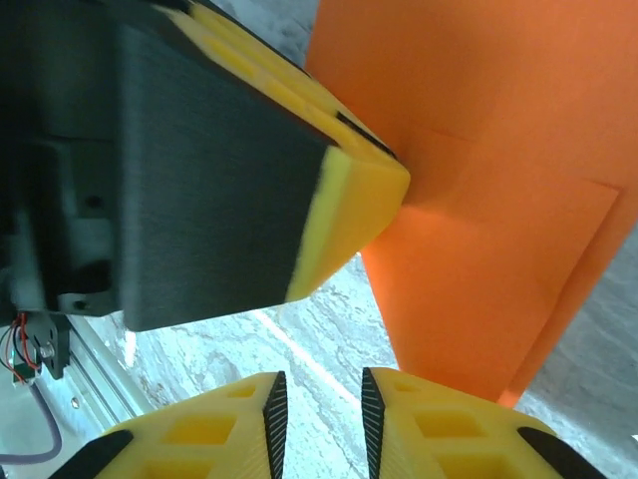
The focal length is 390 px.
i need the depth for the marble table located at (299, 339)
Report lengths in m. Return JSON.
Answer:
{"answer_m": 0.146}
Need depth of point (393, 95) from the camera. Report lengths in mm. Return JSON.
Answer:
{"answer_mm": 104}
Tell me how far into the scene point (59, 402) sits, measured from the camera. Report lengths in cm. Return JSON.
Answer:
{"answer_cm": 36.9}
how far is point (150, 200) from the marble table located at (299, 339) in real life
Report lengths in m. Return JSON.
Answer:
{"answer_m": 0.095}
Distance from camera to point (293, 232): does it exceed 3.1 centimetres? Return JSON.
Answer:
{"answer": true}
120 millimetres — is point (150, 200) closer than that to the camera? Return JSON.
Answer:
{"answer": true}
